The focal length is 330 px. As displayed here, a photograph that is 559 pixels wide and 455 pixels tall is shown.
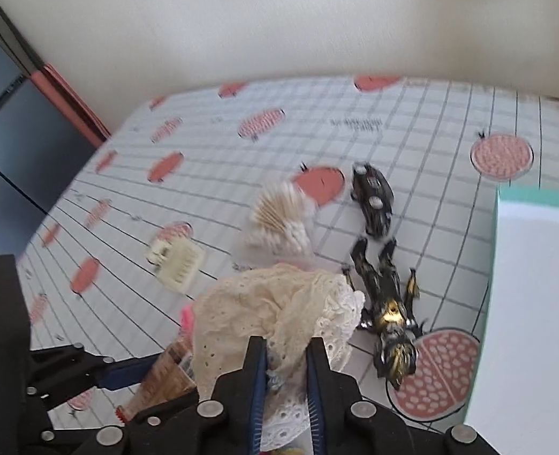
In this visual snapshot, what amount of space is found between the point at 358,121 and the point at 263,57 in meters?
0.335

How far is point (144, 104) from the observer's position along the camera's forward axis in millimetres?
842

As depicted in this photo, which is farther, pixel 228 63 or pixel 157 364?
pixel 228 63

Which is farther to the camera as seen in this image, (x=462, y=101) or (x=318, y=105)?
(x=318, y=105)

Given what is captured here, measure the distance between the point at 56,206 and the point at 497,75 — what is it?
97.8cm

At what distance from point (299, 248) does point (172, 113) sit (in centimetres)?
55.0

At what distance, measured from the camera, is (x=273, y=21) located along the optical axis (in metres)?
0.509

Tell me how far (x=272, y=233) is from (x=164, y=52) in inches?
28.42

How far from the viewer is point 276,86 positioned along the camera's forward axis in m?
0.528

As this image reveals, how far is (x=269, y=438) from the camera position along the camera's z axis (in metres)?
0.115

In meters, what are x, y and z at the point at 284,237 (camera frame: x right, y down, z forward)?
(0.004, 0.008, 0.280)

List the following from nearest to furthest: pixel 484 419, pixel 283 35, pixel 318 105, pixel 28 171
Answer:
pixel 484 419 < pixel 318 105 < pixel 283 35 < pixel 28 171

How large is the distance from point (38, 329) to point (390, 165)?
0.585 metres

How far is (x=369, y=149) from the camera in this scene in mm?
340

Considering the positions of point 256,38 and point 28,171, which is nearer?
point 256,38

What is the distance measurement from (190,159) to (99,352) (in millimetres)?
313

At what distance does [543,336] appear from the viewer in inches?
6.29

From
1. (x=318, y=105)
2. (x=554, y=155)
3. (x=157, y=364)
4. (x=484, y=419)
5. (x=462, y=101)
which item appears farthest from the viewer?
(x=318, y=105)

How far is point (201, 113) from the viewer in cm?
59.3

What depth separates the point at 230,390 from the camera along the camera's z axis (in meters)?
0.081

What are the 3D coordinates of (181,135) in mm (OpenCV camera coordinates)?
(-179, -170, 571)

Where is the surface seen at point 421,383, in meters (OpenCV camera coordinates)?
(0.095, 0.102, 0.186)

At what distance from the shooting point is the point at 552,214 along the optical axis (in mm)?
196
